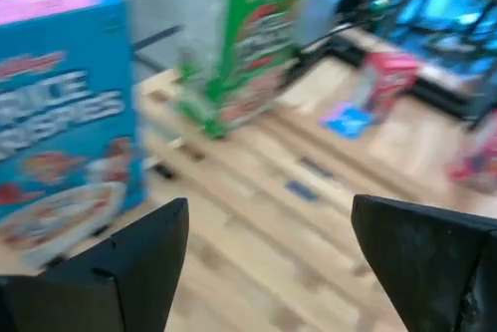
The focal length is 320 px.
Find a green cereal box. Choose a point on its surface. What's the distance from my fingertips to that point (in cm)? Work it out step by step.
Where the fingertips would meet: pixel (270, 212), depth ~ 11.0 cm
Green cereal box: pixel (242, 7), depth ~ 18.6 cm
Ahead = object depth - fingertip depth = 18.6 - 11.0 = 7.6 cm
Right of the fingertips ~ -0.9 cm
Down from the fingertips ~ -10.5 cm
Distance = sqrt(ahead**2 + right**2 + down**2) = sqrt(7.6**2 + (-0.9)**2 + (-10.5)**2) = 13.0 cm
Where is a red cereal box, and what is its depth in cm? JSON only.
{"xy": [390, 67], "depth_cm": 49.7}
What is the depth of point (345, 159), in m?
0.265
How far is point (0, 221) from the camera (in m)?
0.139
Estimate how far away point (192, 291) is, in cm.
17.0
